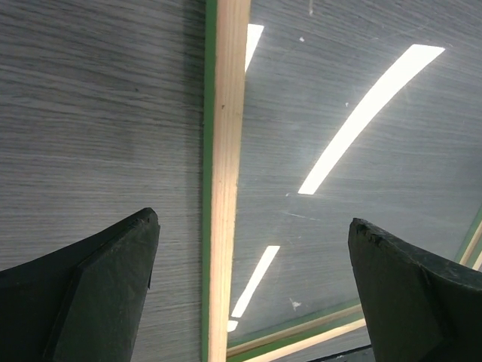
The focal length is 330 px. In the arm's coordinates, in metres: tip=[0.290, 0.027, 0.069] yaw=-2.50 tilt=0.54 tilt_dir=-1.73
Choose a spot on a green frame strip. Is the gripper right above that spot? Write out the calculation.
Green frame strip: pixel (206, 101)
Spot straight below the gripper: (223, 178)
Offset right in the picture ≈ -0.005 m
Offset up in the picture ≈ 0.042 m
Picture right, in the arm's axes = (cos(yaw), sin(yaw)) = (cos(-2.50), sin(-2.50)) = (-0.801, -0.598)
Picture up, in the arm's axes = (-sin(yaw), cos(yaw)) = (0.598, -0.801)
Move = offset right · picture right + offset up · picture up = -0.005 · (-0.801, -0.598) + 0.042 · (0.598, -0.801) = (0.029, -0.031) m
Goal = tip + move = (0.290, 0.027) + (0.029, -0.031) = (0.319, -0.004) m
Distance to move = √(0.029² + (-0.031)²) = 0.042 m
Lined up (within 0.02 m)? 0.042 ≥ 0.02, so no
